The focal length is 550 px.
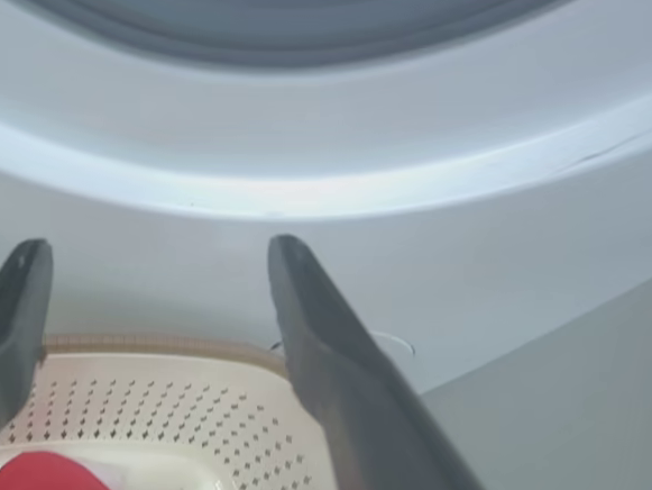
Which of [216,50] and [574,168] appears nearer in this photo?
[216,50]

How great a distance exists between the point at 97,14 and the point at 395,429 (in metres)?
0.202

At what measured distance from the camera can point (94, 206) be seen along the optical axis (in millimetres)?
276

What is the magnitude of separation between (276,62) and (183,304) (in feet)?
0.630

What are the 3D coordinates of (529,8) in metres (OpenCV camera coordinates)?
(0.075, -0.090, 0.231)

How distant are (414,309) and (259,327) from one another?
10.4 centimetres

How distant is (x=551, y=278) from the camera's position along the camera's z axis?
365mm

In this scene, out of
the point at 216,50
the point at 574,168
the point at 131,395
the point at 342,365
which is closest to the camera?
the point at 342,365

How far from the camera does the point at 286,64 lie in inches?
9.45

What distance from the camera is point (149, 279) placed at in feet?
1.118

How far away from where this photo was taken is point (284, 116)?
26.6 centimetres

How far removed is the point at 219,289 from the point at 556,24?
22.5 centimetres

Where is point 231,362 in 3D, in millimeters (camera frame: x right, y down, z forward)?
(-60, 76, 356)

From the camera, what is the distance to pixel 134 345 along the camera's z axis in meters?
0.328

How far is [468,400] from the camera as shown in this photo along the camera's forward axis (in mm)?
614

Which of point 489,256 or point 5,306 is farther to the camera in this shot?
point 489,256

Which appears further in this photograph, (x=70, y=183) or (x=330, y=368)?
(x=70, y=183)

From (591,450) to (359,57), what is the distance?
1.802 feet

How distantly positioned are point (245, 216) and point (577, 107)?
158 mm

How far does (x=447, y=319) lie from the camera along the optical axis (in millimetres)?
406

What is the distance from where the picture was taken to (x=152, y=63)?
0.230 meters

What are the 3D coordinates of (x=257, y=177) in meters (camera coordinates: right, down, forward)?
(-0.036, -0.036, 0.293)

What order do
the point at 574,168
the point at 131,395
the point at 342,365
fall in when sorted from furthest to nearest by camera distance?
the point at 131,395 > the point at 574,168 > the point at 342,365
